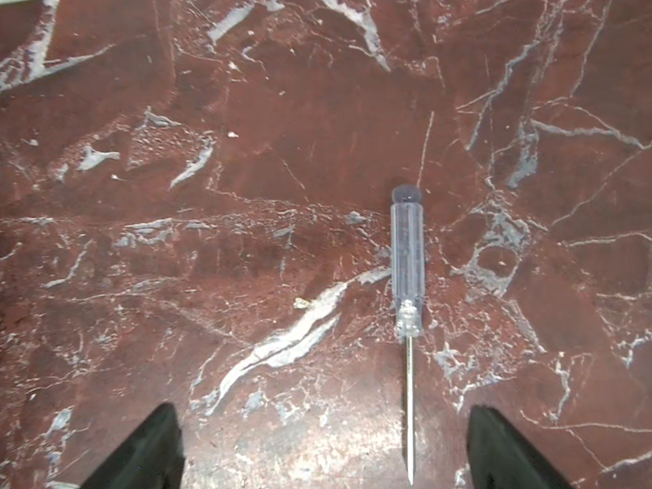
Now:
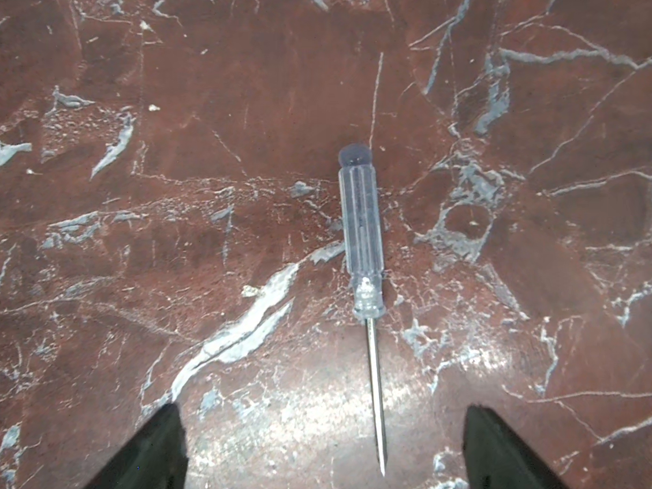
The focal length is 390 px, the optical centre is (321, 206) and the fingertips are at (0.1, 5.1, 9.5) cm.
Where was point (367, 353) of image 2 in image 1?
[403, 369]
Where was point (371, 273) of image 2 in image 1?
[414, 296]
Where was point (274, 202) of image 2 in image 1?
[330, 227]
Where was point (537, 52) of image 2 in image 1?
[562, 126]
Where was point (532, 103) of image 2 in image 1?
[556, 167]
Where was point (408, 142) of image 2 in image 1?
[450, 188]
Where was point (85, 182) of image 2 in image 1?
[163, 192]
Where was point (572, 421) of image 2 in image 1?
[580, 449]
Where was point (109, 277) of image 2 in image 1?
[174, 277]
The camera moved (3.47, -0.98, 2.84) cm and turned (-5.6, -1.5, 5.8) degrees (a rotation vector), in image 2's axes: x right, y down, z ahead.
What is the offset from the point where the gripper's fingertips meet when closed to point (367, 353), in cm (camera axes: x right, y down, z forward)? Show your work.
Match in image 1: (403, 369)
Lens distortion: small
Corrected for the turn = (403, 369) rotated by (5.6, 1.5, -5.8) degrees = (425, 318)
Disparity in x = 425 − 367 = 58 px
Pixels from centre = 425 − 321 = 104 px
Depth = (focal length × move right − pixels from centre × move ahead) ÷ disparity = (390 × 3.47 − 104 × 2.84) ÷ 58 = (1353.3 − 295.36) ÷ 58 = 1057.94 ÷ 58 = 18.2 cm
Right of the camera ≈ 2.2 cm
Down from the camera ≈ 6.4 cm
From the fingertips = (right, down, depth) − fingertips = (2.2, 6.4, 18.2) − (0.1, 5.1, 9.5) = (2.1, 1.3, 8.7) cm
Between the fingers? no
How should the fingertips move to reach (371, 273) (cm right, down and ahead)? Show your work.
Match in image 1: (414, 296)
Lens distortion: small
Corrected for the turn = (414, 296) rotated by (5.6, 1.5, -5.8) degrees = (430, 247)
Disparity in x = 430 − 371 = 59 px
Pixels from centre = 430 − 321 = 109 px
Depth = (focal length × move right − pixels from centre × move ahead) ÷ disparity = (390 × 3.47 − 109 × 2.84) ÷ 59 = (1353.3 − 309.56) ÷ 59 = 1043.74 ÷ 59 = 17.7 cm
Right of the camera ≈ 2.3 cm
Down from the camera ≈ 2.8 cm
From the fingertips = (right, down, depth) − fingertips = (2.3, 2.8, 17.7) − (0.1, 5.1, 9.5) = (2.2, -2.3, 8.2) cm
Between the fingers? no
